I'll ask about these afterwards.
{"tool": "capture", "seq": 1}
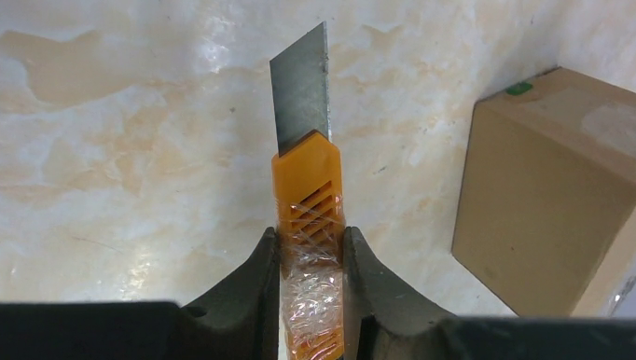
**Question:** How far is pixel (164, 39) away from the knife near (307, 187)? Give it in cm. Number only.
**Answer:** 8.7

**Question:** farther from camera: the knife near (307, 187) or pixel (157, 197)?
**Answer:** pixel (157, 197)

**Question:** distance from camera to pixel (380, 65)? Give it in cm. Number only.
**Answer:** 22.6

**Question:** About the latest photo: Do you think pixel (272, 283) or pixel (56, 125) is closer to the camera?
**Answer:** pixel (272, 283)

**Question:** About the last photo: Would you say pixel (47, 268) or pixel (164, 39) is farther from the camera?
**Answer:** pixel (47, 268)

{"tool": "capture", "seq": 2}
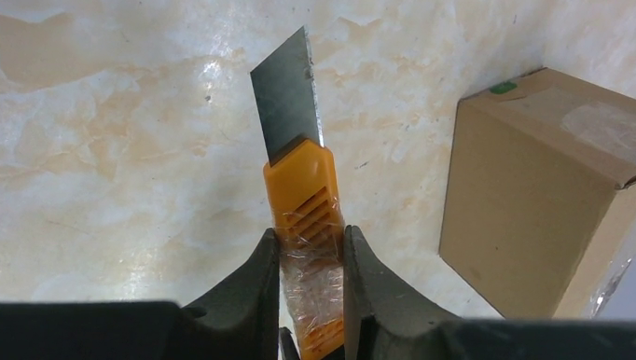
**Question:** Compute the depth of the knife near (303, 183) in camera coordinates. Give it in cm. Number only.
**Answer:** 12.9

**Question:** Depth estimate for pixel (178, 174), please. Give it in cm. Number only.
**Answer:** 20.9

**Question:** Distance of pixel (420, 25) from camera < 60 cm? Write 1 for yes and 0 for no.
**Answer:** 1

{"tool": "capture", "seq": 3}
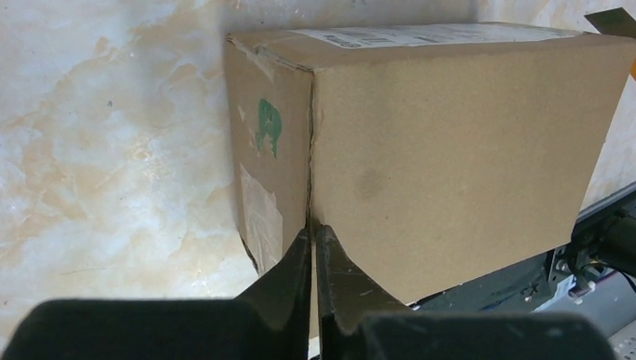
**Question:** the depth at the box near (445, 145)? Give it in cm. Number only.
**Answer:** 16.0

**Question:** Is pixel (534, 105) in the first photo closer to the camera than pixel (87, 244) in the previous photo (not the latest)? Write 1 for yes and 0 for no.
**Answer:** 0

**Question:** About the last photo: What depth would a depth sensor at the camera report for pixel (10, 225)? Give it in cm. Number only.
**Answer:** 18.6

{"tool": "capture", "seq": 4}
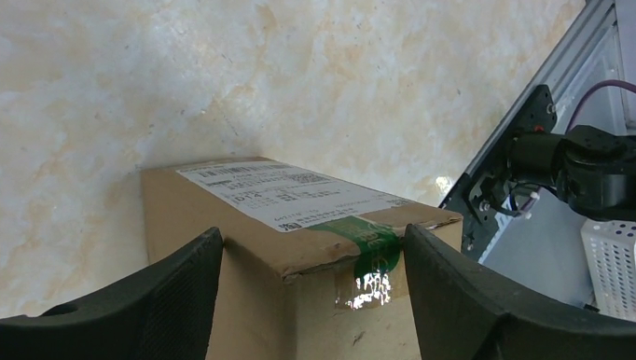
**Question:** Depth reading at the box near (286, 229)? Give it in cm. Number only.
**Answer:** 15.1

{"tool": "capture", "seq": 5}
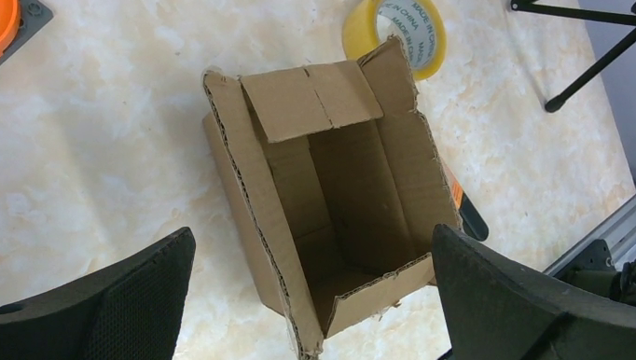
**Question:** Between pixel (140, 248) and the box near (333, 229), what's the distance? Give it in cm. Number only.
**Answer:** 17.8

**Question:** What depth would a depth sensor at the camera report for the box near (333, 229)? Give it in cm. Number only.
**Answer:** 40.4

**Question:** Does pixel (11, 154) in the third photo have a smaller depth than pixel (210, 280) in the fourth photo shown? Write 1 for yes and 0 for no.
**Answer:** 0

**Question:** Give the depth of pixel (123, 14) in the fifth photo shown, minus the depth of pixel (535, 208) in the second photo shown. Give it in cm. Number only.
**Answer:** 7.2

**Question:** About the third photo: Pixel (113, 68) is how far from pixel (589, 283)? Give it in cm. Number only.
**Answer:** 59.6

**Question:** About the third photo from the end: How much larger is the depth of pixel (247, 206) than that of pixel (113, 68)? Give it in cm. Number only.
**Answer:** 3.4

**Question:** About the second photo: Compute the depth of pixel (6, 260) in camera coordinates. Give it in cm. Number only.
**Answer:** 18.6

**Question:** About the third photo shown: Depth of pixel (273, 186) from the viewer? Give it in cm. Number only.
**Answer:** 16.9

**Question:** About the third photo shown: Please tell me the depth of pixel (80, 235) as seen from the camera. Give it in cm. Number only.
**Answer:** 20.3

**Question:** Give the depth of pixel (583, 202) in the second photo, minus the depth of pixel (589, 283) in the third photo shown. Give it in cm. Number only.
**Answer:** -29.4

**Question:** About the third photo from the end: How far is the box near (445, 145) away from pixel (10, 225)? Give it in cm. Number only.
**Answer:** 19.9

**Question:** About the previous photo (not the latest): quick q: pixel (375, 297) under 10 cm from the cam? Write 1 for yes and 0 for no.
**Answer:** 0

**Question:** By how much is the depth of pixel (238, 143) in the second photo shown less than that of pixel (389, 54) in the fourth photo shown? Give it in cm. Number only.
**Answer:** 15.3

